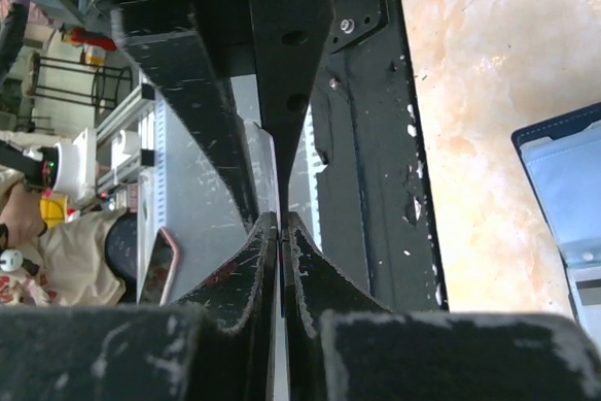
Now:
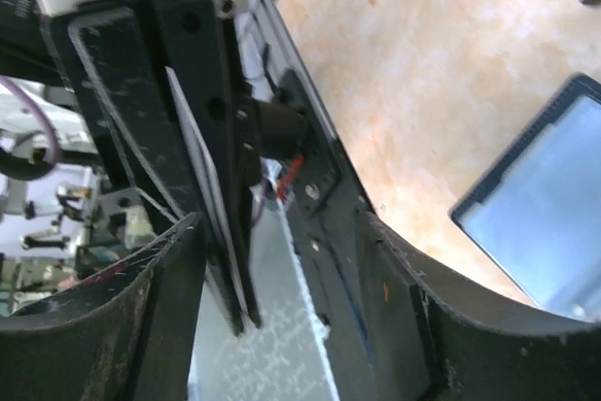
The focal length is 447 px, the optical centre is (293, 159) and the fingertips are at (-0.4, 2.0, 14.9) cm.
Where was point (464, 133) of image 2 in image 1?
[555, 42]
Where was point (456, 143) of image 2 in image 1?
[540, 49]
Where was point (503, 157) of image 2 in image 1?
out of view
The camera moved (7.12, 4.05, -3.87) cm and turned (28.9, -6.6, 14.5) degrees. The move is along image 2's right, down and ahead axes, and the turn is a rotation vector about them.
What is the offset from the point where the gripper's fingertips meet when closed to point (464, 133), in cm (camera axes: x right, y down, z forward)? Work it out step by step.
Same point in image 1: (555, 42)
Lens distortion: small
Corrected for the turn = (555, 42) rotated by (-28.9, 6.6, -14.5) degrees = (606, 198)
Shift in x = 606 - 464 = 142 px
Pixels from centre = 606 - 293 = 313 px
Depth = (focal length × move right - pixels from centre × move ahead) / shift = (447 × 7.12 - 313 × (-3.87)) / 142 = (3182.64 - (-1211.31)) / 142 = 4393.95 / 142 = 30.9 cm
Right of the camera = (x - centre x) × depth / focal length = (464 - 293) × 30.9 / 447 = 11.8 cm
Down from the camera = (y - centre y) × depth / focal length = (133 - 159) × 30.9 / 447 = -1.8 cm
From the fingertips = (right, down, depth) - fingertips = (11.8, -1.8, 30.9) - (-0.4, 2.0, 14.9) = (12.2, -3.8, 16.0) cm
Between the fingers? no
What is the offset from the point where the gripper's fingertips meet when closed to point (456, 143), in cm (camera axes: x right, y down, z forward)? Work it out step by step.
Same point in image 1: (540, 49)
Lens distortion: small
Corrected for the turn = (540, 49) rotated by (-28.9, 6.6, -14.5) degrees = (595, 209)
Shift in x = 595 - 456 = 139 px
Pixels from centre = 595 - 293 = 302 px
Depth = (focal length × move right - pixels from centre × move ahead) / shift = (447 × 7.12 - 302 × (-3.87)) / 139 = (3182.64 - (-1168.74)) / 139 = 4351.38 / 139 = 31.3 cm
Right of the camera = (x - centre x) × depth / focal length = (456 - 293) × 31.3 / 447 = 11.4 cm
Down from the camera = (y - centre y) × depth / focal length = (143 - 159) × 31.3 / 447 = -1.1 cm
From the fingertips = (right, down, depth) - fingertips = (11.4, -1.1, 31.3) - (-0.4, 2.0, 14.9) = (11.8, -3.1, 16.4) cm
Between the fingers? no
